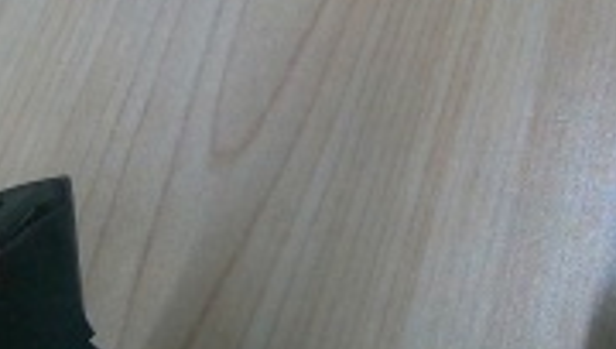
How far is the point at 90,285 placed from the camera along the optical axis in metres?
0.116

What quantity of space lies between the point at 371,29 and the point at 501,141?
31mm

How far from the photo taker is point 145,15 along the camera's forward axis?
136 millimetres

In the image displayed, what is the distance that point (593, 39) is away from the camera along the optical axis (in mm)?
128

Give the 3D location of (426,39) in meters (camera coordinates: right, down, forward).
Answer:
(0.021, -0.024, 0.130)

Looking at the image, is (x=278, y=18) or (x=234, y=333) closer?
(x=234, y=333)

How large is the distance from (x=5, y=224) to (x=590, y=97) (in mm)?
93

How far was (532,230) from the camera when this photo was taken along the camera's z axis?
0.115 m

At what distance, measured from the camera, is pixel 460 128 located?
0.123 m

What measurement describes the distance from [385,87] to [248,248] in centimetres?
3.6

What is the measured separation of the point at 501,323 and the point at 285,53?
58 mm

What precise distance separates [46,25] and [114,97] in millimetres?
21

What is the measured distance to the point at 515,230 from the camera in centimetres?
11.6

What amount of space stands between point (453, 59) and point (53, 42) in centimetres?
7.1

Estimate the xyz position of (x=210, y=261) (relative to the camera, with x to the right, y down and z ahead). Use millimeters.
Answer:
(-15, 14, 116)

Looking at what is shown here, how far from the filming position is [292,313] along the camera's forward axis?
0.112 meters

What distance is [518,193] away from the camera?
11.8cm

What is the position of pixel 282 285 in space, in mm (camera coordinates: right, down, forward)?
(-4, 17, 114)

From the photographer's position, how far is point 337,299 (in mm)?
113
